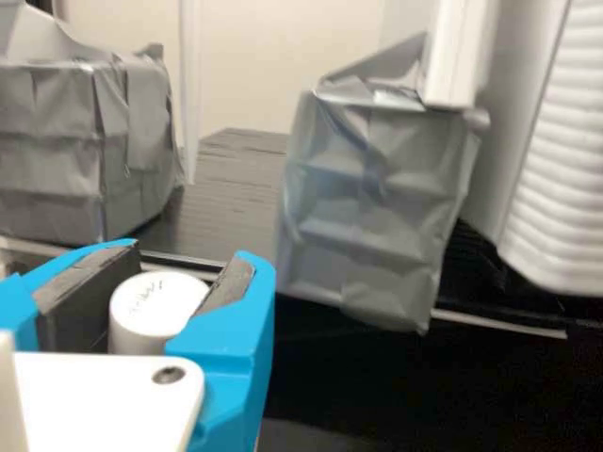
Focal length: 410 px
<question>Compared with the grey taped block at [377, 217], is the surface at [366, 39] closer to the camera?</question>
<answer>No</answer>
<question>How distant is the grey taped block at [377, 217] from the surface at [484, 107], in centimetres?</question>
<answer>Around 9.6 cm</answer>
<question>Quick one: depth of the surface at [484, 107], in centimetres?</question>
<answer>Around 23.5 cm</answer>
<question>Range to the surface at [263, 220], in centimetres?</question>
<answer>Around 34.0 cm</answer>
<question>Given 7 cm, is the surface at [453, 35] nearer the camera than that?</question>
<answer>No</answer>
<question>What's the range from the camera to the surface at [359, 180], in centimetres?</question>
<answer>Around 19.8 cm</answer>
